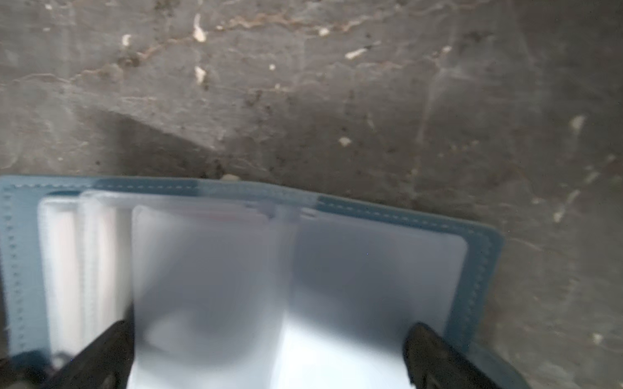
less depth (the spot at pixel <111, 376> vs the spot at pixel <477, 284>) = The spot at pixel <111, 376>.
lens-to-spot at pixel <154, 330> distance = 9.5 cm.
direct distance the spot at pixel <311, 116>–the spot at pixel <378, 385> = 9.5 cm.
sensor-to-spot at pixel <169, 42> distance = 8.9 cm.
